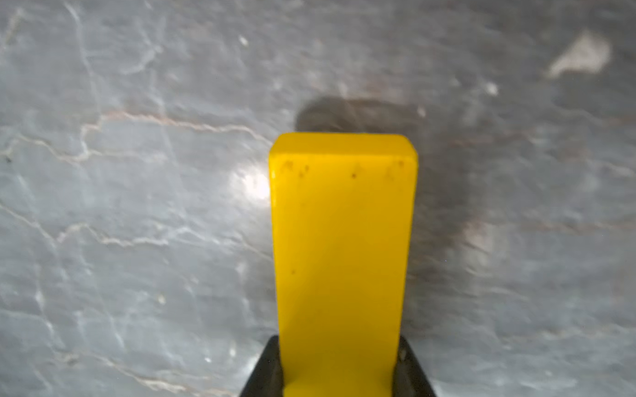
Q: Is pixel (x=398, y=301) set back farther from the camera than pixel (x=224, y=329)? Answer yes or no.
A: No.
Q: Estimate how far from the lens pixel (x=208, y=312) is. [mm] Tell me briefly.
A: In this image, the depth of pixel (x=208, y=312) is roughly 106 millimeters.
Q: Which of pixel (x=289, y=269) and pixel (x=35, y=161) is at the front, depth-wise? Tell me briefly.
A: For pixel (x=289, y=269) versus pixel (x=35, y=161), closer to the camera is pixel (x=289, y=269).
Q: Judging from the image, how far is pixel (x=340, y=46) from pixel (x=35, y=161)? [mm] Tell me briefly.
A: The actual distance between pixel (x=340, y=46) and pixel (x=35, y=161) is close to 92 millimeters.
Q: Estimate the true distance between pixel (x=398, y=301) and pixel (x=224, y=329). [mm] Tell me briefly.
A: The Euclidean distance from pixel (x=398, y=301) to pixel (x=224, y=329) measures 63 millimeters.
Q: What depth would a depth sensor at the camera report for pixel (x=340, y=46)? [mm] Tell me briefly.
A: Pixel (x=340, y=46) has a depth from the camera of 66 millimeters.
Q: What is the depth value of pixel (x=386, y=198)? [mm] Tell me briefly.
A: The depth of pixel (x=386, y=198) is 61 millimeters.
